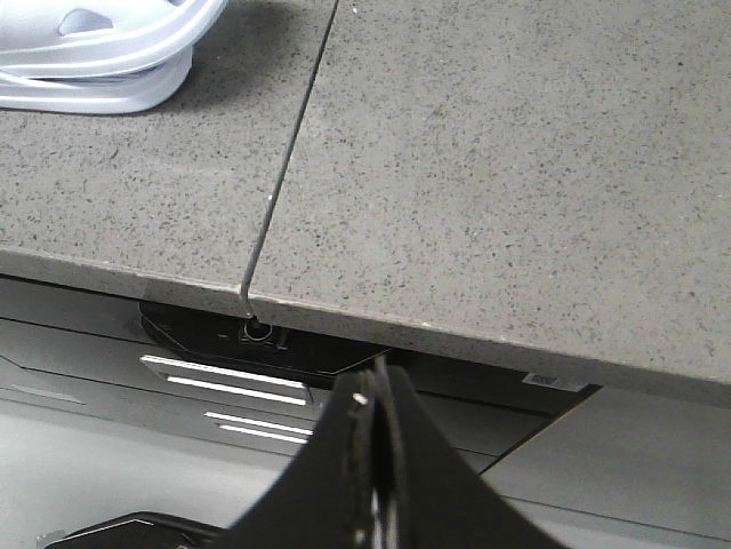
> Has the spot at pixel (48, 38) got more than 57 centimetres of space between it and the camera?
No
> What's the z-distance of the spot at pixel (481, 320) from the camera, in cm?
29.2 centimetres
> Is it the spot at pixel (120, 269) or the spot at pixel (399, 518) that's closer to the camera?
The spot at pixel (399, 518)
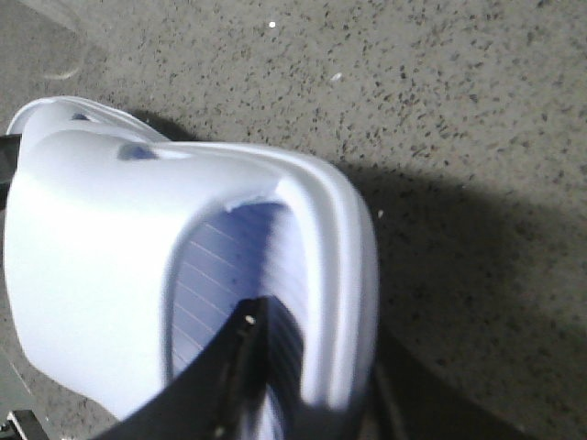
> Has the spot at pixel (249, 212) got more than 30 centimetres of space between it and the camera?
No
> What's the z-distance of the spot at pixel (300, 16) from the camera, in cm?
23.3 centimetres
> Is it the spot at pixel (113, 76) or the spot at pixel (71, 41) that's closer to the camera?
The spot at pixel (113, 76)
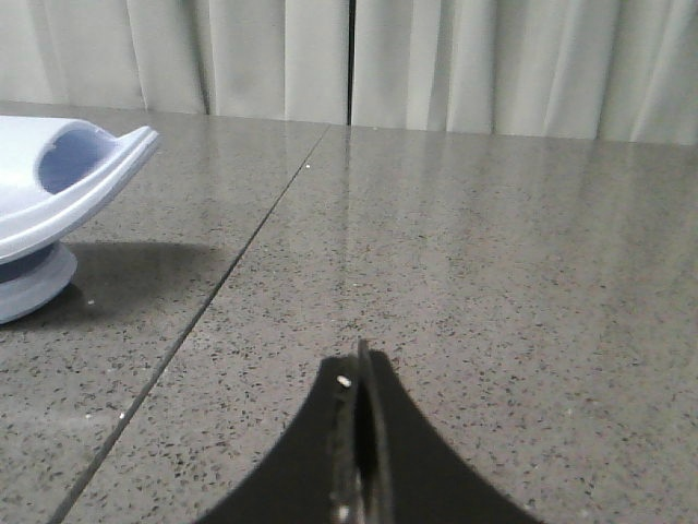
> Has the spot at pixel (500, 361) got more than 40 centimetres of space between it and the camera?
No
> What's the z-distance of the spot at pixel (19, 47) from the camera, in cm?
75.0 centimetres
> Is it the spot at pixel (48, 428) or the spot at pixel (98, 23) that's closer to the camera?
The spot at pixel (48, 428)
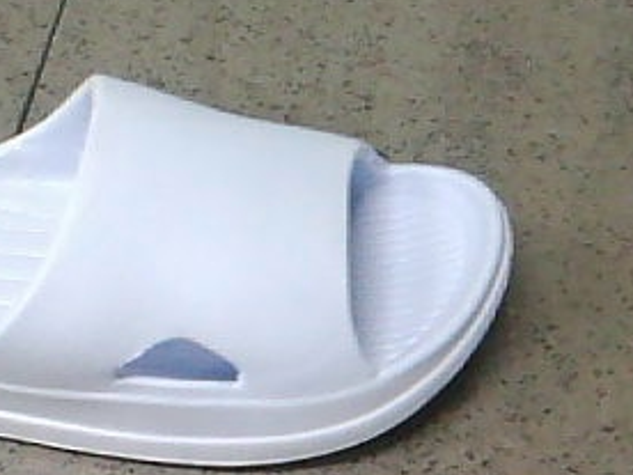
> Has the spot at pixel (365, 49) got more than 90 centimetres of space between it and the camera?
No
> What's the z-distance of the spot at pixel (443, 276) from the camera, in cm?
31.3 centimetres
